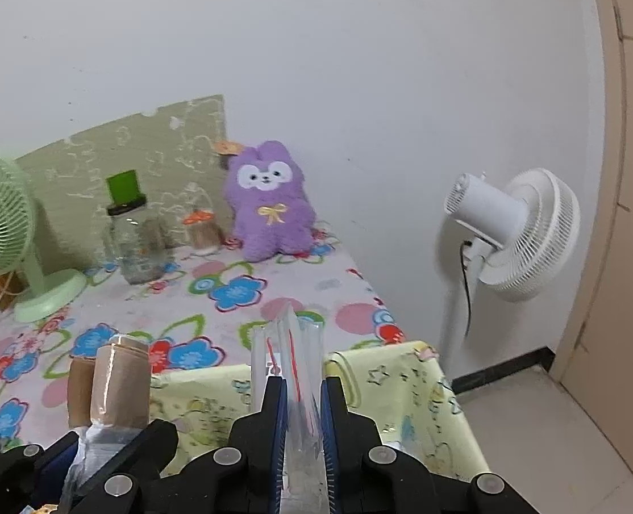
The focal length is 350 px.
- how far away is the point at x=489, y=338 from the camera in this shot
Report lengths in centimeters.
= 101.6
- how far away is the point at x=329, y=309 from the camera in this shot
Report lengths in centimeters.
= 42.5
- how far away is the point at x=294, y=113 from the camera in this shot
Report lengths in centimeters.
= 62.9
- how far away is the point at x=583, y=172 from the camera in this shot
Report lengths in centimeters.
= 80.6
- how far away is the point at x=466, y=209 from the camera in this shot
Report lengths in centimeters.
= 60.8
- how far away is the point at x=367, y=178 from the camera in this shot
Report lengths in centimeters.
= 71.2
